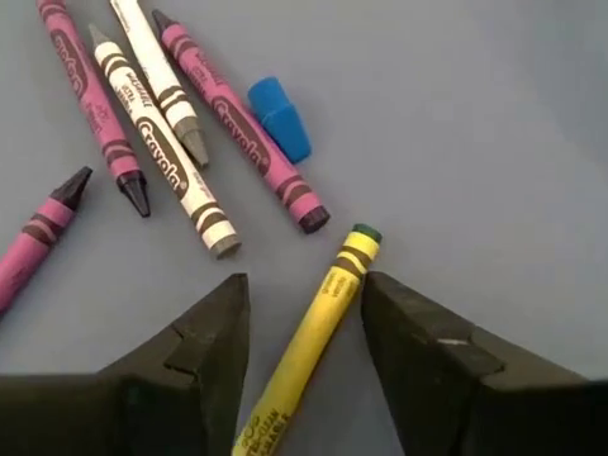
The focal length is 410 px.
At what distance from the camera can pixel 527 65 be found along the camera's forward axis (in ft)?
0.445

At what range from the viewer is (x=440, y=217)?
0.118 meters

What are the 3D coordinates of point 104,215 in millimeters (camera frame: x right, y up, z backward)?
(-58, 3, -115)

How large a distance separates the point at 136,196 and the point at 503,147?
0.352ft

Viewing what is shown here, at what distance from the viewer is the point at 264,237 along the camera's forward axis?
11.5 cm

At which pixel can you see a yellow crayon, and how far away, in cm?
(312, 332), 10.3 cm

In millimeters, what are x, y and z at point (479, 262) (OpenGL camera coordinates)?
(47, -9, -115)

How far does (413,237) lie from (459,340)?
0.159ft

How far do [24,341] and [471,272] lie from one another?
0.395ft

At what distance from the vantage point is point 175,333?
0.232ft

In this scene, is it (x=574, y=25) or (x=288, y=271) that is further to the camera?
(x=574, y=25)

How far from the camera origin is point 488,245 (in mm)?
116

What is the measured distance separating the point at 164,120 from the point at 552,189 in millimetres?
114

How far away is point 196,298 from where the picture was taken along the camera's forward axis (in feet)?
0.356

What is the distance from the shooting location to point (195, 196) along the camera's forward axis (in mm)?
110

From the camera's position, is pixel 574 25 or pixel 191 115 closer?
pixel 191 115

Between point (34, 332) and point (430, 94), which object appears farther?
point (430, 94)

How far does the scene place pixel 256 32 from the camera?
13.6 centimetres
